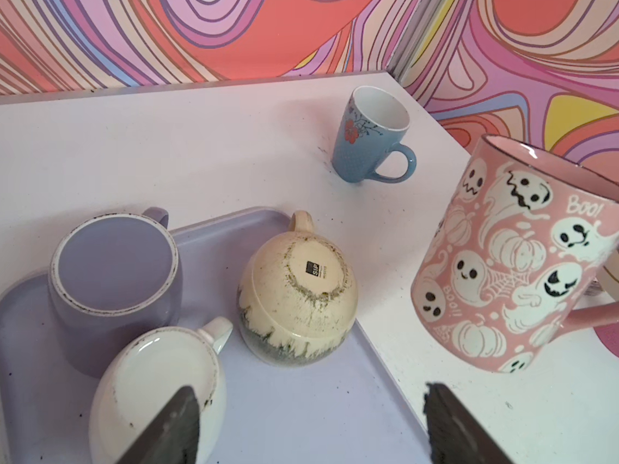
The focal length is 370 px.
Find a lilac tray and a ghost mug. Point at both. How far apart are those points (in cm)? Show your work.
Lilac tray: pixel (297, 444), depth ≈ 28.8 cm
Ghost mug: pixel (529, 264), depth ≈ 19.0 cm
Gap across the image ≈ 19.4 cm
Depth gap = 28.8 - 19.0 = 9.8 cm
Distance = √(gap across the image² + depth gap²) = √(19.4² + 9.8²) = 21.7 cm
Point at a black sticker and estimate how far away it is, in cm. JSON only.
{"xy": [312, 269], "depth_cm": 28.5}
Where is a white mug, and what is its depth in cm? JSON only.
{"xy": [154, 376], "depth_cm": 19.2}
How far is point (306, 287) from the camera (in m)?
0.27
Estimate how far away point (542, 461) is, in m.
0.35
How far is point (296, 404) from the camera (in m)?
0.31
